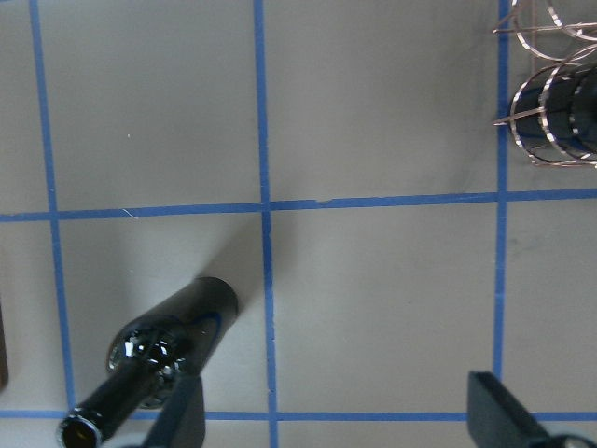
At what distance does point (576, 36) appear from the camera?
1.352 feet

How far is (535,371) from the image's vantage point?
461 mm

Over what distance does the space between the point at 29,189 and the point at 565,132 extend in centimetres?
52.6

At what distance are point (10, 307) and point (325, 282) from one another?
0.368 meters

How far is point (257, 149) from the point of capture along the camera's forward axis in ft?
1.504

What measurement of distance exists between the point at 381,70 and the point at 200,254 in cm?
27.2

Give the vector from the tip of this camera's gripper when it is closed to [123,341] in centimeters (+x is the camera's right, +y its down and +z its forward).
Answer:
(-14.4, 3.0, 16.4)

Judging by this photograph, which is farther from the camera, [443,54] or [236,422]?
[236,422]

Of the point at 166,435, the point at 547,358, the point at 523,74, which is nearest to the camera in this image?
the point at 166,435

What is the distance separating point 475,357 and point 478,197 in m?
0.171

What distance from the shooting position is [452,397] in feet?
1.549

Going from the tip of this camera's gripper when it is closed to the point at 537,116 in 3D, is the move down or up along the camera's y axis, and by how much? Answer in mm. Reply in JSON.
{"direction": "up", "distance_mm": 146}

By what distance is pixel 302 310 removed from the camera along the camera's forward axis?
475mm

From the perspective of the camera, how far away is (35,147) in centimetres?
47.9

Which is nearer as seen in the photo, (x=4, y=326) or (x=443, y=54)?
(x=443, y=54)

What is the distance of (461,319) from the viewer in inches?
18.17

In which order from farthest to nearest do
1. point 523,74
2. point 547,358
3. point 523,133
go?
point 547,358
point 523,74
point 523,133

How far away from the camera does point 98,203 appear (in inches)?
18.90

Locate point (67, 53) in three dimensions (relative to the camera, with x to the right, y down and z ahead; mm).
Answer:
(-250, -183, 464)

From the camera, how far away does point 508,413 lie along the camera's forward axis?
0.383 ft

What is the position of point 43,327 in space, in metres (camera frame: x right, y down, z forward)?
(-0.299, 0.120, 0.503)

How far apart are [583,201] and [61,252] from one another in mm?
563

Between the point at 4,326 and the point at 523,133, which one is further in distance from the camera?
the point at 4,326

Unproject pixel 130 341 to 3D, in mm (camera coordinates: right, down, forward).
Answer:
(-126, 87, 322)

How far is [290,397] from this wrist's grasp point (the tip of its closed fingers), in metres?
0.355

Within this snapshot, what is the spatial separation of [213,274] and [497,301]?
0.305 meters

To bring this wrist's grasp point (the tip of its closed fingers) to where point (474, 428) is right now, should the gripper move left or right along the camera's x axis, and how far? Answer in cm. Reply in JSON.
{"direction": "right", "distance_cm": 4.4}
